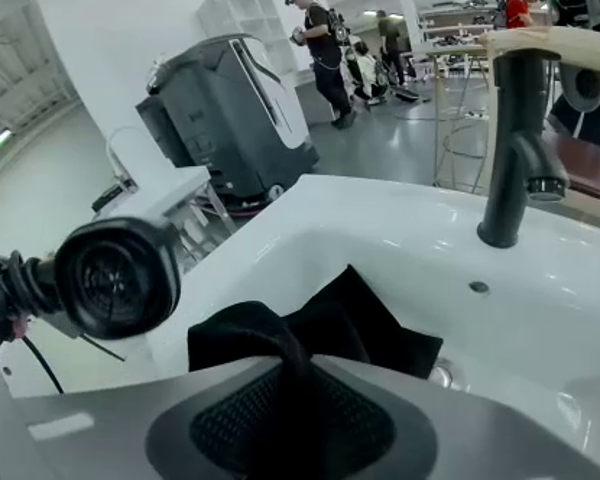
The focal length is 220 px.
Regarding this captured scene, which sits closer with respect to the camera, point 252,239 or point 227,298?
point 227,298

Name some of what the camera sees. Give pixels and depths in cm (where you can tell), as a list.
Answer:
- bag (341, 321)
- dryer (117, 276): 9.7 cm

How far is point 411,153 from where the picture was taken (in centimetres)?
152.5

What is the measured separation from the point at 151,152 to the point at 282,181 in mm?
949

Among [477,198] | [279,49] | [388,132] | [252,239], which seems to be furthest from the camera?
[279,49]

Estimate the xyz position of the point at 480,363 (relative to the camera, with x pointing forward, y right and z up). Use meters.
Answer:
(0.214, 0.237, -0.158)

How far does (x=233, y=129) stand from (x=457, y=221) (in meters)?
1.23

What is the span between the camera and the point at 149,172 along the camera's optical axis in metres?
1.35

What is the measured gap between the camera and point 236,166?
1.29 metres

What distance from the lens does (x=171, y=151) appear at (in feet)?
5.10

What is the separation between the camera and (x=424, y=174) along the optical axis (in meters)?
1.29

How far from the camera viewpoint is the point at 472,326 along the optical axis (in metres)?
0.22

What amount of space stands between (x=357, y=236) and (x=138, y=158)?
1.65 meters

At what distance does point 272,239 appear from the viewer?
34.7 centimetres

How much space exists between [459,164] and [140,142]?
2.14 metres

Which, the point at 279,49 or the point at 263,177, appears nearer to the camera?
the point at 263,177

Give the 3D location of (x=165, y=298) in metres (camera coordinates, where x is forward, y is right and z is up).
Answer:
(0.106, -0.073, -0.031)

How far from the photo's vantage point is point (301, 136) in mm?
1500
